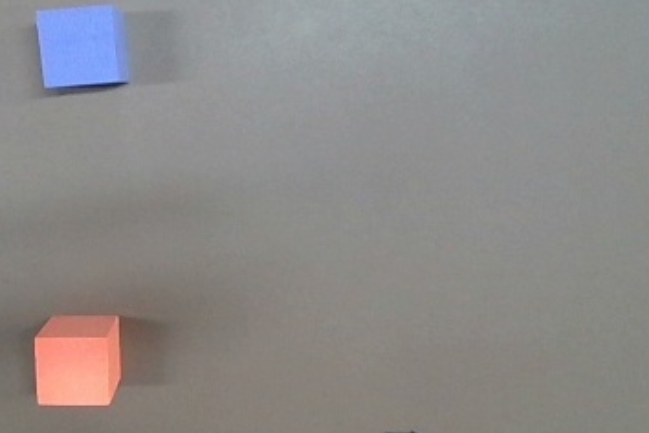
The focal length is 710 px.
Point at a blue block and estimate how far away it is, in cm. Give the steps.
Position in the image: (81, 39)
Edge pixels: (41, 50), (125, 42)
Span in the image = √((125 - 41)² + (50 - 42)²) = 84 px
True span ≈ 6.5 cm
Depth = focal length × true span / span in the image = 710 × 6.5 / 84 = 54.9 cm
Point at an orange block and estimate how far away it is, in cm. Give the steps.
Position in the image: (77, 347)
Edge pixels: (77, 316), (77, 404)
Span in the image = 404 - 316 = 88 px
True span ≈ 7.6 cm
Depth = focal length × true span / span in the image = 710 × 7.6 / 88 = 61.3 cm
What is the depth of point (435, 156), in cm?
62.1
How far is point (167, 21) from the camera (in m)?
0.608
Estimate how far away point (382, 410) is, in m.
0.660
